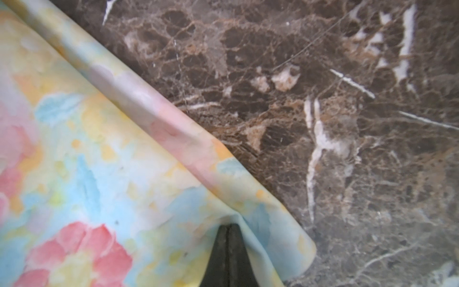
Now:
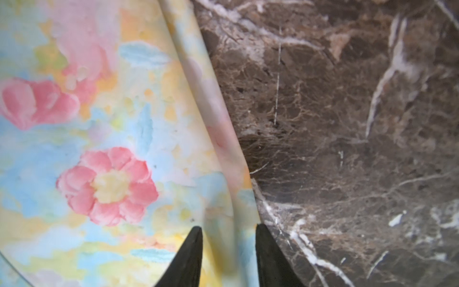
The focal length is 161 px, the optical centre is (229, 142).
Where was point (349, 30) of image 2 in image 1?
[262, 121]
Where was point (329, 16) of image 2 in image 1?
[238, 112]
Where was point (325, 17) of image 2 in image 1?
[235, 114]
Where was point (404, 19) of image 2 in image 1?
[316, 100]
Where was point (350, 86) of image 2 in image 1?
[279, 174]
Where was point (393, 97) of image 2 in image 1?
[328, 176]
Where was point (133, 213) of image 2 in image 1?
out of view
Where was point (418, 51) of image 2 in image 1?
[339, 127]
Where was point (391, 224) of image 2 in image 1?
out of view
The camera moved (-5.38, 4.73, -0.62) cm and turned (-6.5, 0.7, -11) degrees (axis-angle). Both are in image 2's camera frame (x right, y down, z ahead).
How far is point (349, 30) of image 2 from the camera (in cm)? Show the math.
Same point in image 1: (262, 121)
Lens distortion: small, but non-square pixels can throw off triangulation
Depth by eye ≈ 10.1 cm
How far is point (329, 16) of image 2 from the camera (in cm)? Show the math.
Same point in image 1: (238, 112)
Lens distortion: small, but non-square pixels can throw off triangulation
Depth by eye ≈ 10.0 cm
